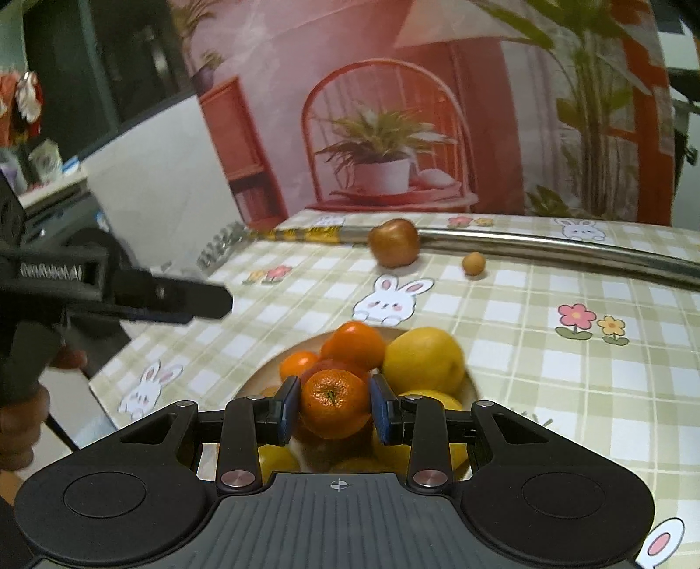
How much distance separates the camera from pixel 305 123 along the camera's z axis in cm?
76.7

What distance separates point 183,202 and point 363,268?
1256 mm

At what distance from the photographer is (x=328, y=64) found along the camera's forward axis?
2.083ft

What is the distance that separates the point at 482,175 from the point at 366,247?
0.384m

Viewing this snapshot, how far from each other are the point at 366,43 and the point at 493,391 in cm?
74.6

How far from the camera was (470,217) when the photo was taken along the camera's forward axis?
521mm

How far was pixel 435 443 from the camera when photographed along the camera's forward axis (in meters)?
0.070

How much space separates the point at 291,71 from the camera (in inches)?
26.78

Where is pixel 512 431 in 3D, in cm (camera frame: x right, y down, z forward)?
(4.7, 3.4, 7.4)

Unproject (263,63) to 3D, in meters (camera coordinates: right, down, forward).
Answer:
(-0.199, -0.652, 0.688)

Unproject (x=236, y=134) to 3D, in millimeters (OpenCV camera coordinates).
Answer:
(-308, -520, 866)

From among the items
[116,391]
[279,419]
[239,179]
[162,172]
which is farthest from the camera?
[162,172]

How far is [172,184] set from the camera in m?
1.315

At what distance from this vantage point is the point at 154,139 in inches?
47.22

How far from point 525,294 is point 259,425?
327 mm

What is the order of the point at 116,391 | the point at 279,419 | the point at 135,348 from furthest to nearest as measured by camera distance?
the point at 135,348, the point at 116,391, the point at 279,419

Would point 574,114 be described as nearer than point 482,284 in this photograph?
No

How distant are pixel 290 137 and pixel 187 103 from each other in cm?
77.3

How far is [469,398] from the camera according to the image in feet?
0.686

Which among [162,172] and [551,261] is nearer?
[551,261]

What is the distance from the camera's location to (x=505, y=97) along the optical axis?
52.0 cm

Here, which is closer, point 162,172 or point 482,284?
point 482,284

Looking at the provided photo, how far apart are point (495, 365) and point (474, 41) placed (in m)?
0.652
